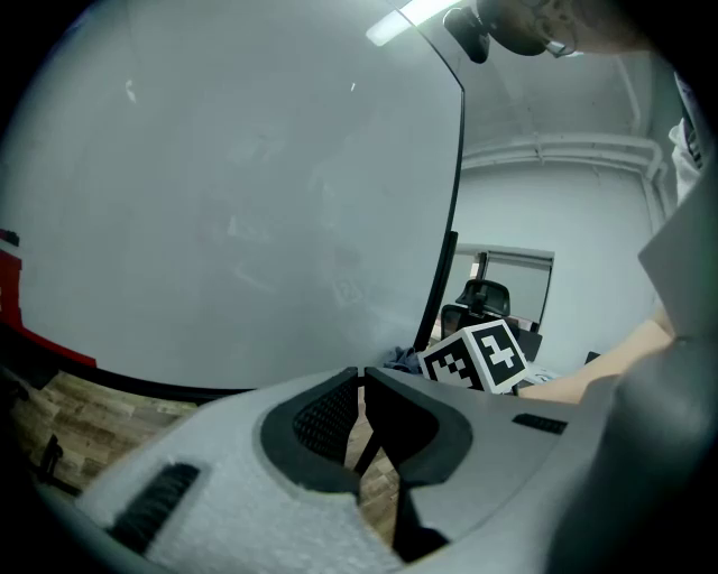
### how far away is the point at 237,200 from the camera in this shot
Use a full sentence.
The point at 237,200 has a depth from the camera of 12.0 centimeters.

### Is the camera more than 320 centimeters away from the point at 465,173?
No.

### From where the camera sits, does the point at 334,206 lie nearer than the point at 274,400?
No.

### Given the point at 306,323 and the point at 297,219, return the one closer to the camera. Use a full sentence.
Of the point at 306,323 and the point at 297,219, the camera is closer to the point at 297,219.

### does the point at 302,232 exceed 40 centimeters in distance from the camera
No.

